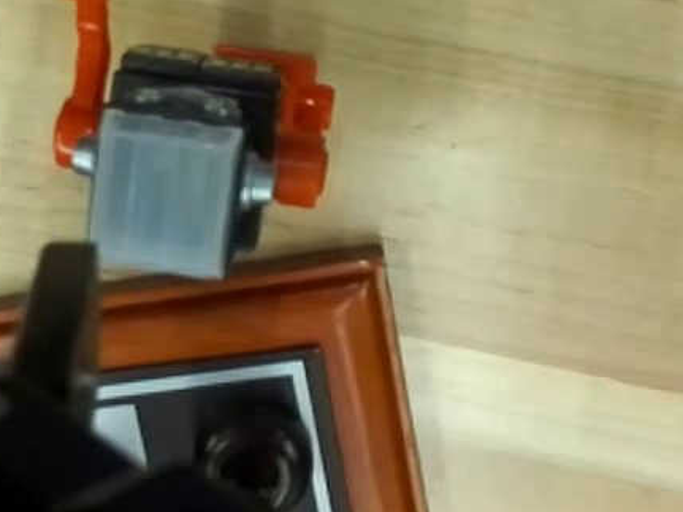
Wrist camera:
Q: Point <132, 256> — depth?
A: The estimated depth of point <132, 256> from the camera is 8.3 inches.
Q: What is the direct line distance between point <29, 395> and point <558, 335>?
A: Taking depth into account, point <29, 395> and point <558, 335> are 8.6 inches apart.
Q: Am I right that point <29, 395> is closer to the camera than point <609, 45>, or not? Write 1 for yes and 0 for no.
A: 1
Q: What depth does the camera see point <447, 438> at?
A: The z-distance from the camera to point <447, 438> is 12.7 inches.
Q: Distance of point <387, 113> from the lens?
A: The camera sees point <387, 113> at a depth of 11.7 inches.
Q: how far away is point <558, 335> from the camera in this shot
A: In this image, the depth of point <558, 335> is roughly 12.4 inches.
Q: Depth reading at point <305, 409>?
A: Point <305, 409> lies at roughly 11.8 inches from the camera.
